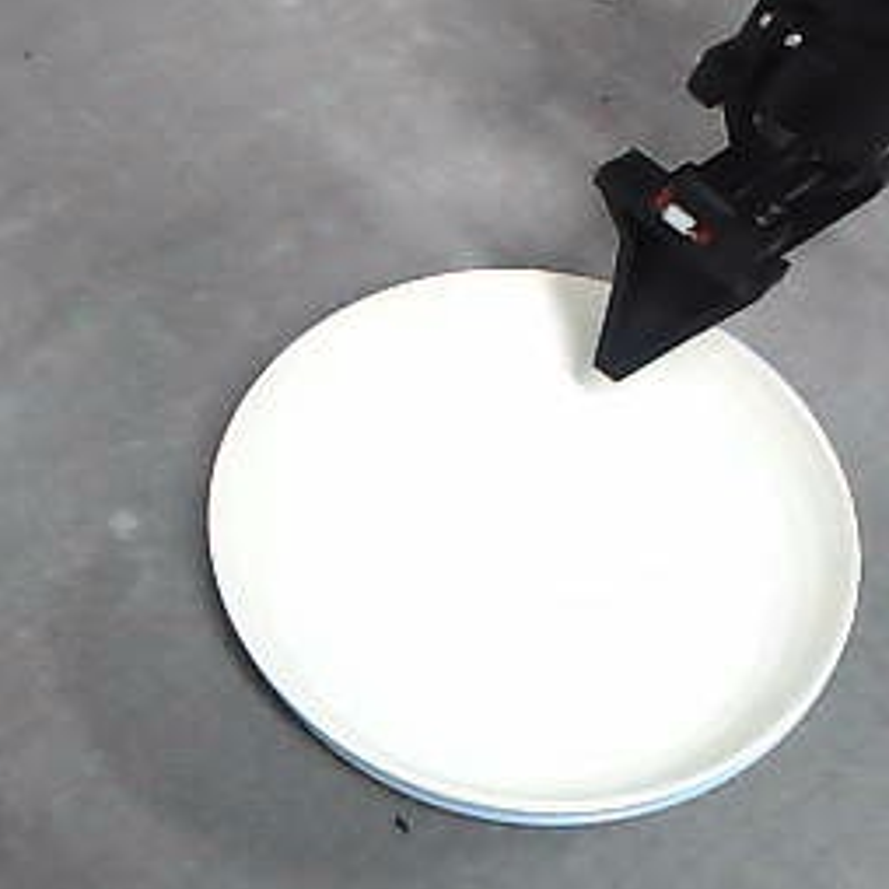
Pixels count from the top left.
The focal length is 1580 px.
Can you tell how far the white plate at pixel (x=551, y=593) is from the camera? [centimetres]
Roughly 50.3 centimetres from the viewpoint.

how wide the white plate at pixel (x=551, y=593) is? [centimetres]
Just about 20.6 centimetres.

